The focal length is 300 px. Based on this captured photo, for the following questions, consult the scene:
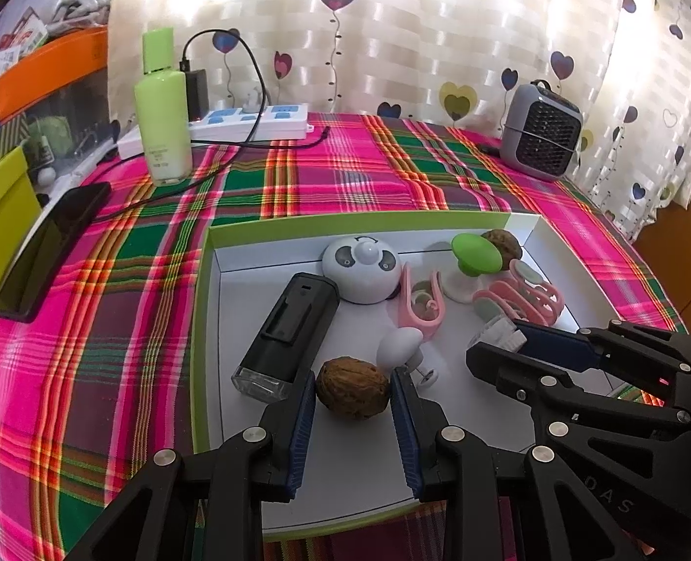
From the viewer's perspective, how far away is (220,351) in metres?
0.138

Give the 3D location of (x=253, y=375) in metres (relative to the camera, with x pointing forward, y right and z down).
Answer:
(0.113, -0.037, 0.038)

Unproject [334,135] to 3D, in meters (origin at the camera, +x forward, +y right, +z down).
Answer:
(0.347, -0.015, -0.181)

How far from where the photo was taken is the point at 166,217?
0.210 metres

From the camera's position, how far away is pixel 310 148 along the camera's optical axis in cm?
31.2

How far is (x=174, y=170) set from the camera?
23.7 centimetres

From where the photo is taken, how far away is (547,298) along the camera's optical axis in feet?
0.522

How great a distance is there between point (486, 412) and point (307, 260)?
0.434 feet

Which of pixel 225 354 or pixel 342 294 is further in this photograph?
pixel 342 294

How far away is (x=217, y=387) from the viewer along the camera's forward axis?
122mm

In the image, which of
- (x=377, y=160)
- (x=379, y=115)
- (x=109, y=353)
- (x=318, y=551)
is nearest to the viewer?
(x=318, y=551)

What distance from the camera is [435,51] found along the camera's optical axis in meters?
0.382

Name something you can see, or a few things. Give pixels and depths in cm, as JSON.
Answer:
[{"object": "black case", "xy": [289, 334], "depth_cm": 12.6}, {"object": "walnut", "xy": [352, 394], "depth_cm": 10.5}, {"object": "white tray", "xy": [234, 265], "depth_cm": 17.1}]

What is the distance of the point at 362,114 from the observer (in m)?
0.424

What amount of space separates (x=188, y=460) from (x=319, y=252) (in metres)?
0.135

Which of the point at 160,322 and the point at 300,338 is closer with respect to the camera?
the point at 300,338

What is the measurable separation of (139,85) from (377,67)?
354 mm

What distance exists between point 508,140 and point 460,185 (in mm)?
144
